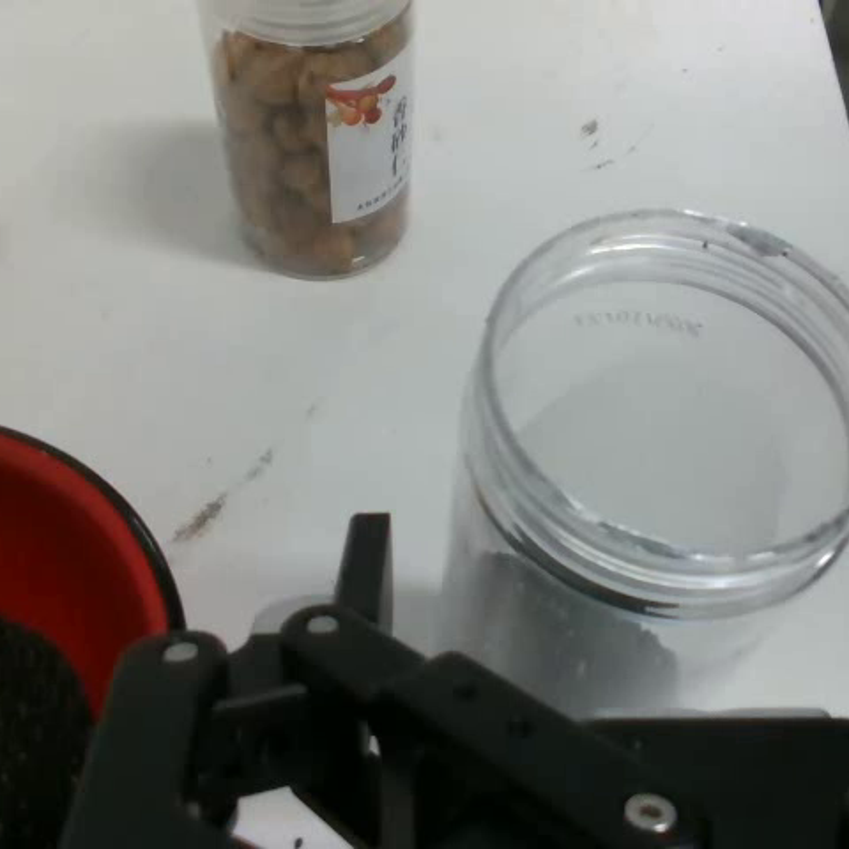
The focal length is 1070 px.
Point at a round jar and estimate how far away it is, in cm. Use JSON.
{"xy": [313, 75], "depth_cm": 30.3}
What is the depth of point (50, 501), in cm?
27.5
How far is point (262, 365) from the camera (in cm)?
36.1
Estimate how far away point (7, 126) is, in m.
0.41
